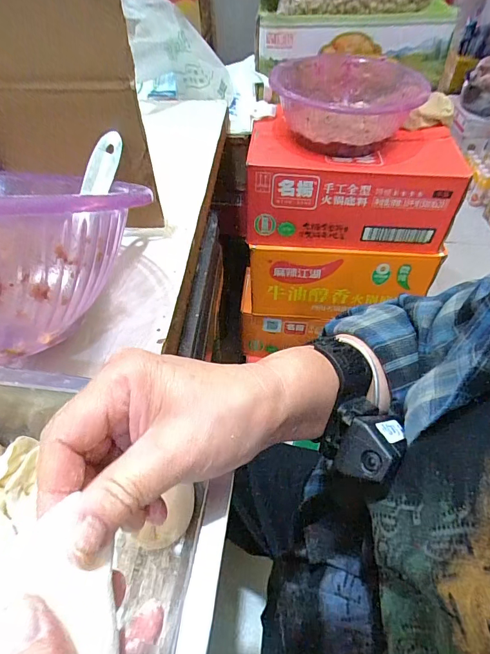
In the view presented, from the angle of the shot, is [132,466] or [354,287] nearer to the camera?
[132,466]

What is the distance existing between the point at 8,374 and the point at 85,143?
0.301 meters

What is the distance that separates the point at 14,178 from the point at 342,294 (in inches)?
28.85

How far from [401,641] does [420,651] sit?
1.2 centimetres

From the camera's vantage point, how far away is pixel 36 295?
0.837 ft

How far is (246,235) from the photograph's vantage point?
2.918ft

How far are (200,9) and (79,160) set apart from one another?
93.7 cm

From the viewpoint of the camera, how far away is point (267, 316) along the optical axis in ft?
3.445

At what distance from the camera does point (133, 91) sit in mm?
381

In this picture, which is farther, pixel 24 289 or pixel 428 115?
pixel 428 115

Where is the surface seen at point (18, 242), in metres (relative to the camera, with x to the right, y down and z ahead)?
(-0.126, -0.047, 0.220)

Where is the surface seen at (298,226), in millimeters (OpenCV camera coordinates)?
(117, -219, 855)

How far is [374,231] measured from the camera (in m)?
0.844

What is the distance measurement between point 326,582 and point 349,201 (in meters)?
0.687

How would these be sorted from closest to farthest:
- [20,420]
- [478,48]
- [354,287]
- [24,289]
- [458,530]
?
1. [458,530]
2. [24,289]
3. [20,420]
4. [354,287]
5. [478,48]

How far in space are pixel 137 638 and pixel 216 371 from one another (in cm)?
10.9

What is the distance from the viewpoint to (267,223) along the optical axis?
864 mm

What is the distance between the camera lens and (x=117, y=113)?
15.85 inches

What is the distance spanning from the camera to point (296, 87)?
0.883m

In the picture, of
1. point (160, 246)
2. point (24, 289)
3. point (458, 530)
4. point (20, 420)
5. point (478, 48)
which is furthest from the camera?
point (478, 48)

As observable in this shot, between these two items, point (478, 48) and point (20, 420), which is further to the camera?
point (478, 48)

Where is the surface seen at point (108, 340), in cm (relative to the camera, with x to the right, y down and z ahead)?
(-13.1, 1.3, 37.7)

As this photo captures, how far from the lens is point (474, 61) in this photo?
203.3 cm
